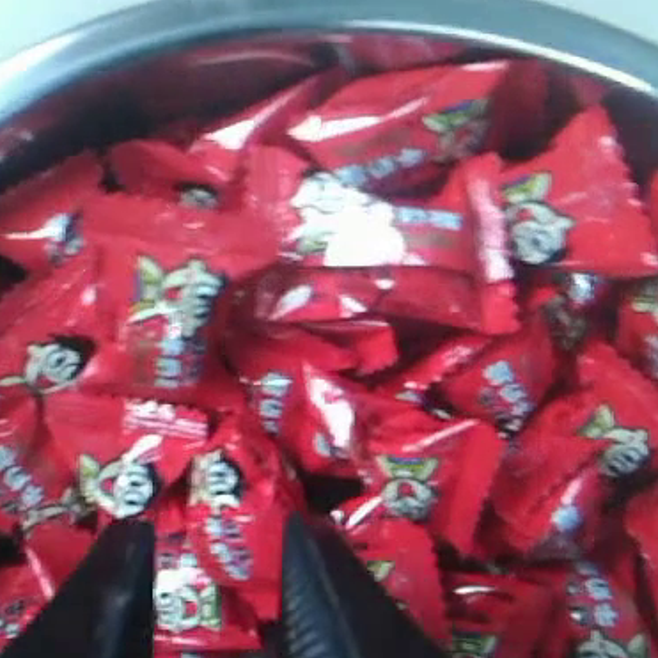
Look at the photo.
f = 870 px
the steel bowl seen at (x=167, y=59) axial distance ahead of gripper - 4.6cm
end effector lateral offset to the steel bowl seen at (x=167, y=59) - 0.8cm left
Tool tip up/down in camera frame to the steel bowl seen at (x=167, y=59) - Up
